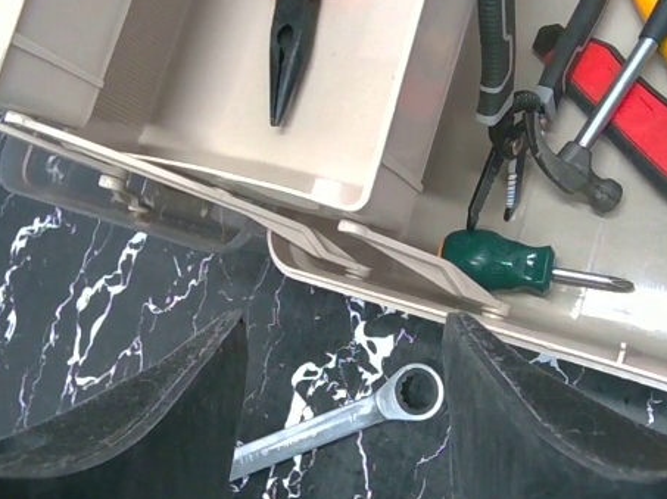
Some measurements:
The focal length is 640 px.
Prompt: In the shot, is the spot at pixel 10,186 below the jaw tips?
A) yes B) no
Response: B) no

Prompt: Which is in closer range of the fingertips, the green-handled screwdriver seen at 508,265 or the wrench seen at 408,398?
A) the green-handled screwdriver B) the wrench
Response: A) the green-handled screwdriver

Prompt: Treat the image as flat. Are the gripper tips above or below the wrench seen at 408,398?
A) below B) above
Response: B) above

